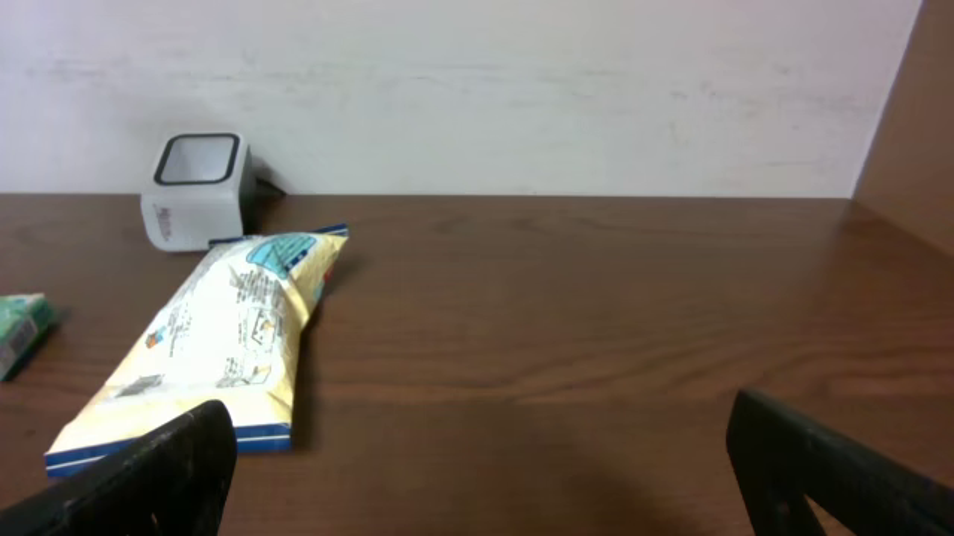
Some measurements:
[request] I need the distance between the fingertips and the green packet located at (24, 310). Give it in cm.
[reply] 40.8cm
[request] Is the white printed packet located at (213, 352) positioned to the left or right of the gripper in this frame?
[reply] left
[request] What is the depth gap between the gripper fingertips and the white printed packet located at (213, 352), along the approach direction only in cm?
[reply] 17.9cm
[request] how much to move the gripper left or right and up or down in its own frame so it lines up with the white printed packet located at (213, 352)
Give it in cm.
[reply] 16.3cm to the left / 10.3cm down
